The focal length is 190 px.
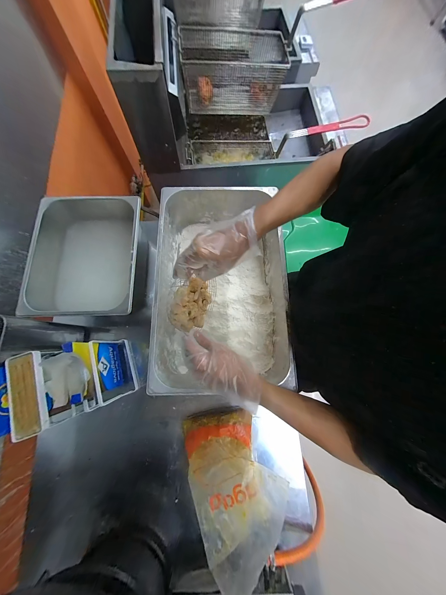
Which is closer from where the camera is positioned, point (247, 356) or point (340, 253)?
point (340, 253)

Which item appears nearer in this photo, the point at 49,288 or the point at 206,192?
the point at 206,192

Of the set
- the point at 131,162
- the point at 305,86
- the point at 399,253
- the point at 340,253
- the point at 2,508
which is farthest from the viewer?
the point at 131,162

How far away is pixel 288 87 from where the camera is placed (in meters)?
0.757

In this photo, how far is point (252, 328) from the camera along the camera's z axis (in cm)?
55.5

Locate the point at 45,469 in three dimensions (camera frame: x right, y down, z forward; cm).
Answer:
(-58.0, 56.3, 62.8)

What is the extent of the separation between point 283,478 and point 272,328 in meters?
0.436

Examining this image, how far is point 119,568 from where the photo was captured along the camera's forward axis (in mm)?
370

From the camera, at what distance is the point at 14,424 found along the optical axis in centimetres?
33.4

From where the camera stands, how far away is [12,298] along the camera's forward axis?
0.538 meters

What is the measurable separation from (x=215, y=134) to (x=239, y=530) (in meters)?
1.271

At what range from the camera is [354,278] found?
1.233 feet

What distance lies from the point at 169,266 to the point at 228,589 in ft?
2.086

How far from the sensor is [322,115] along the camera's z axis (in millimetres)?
785

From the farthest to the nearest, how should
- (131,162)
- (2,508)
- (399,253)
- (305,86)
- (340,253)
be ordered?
(131,162), (305,86), (2,508), (340,253), (399,253)

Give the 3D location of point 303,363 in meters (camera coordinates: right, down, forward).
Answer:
(0.162, 0.133, 0.389)

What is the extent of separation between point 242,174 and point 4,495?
1.248 metres

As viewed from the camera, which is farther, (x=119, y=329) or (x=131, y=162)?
(x=131, y=162)

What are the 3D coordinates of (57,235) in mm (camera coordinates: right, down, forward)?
(-484, -182, 561)

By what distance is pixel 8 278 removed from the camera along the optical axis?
54.9cm

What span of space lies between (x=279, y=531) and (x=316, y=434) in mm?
343

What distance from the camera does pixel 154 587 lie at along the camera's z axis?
0.363m

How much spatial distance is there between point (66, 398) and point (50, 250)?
443 millimetres
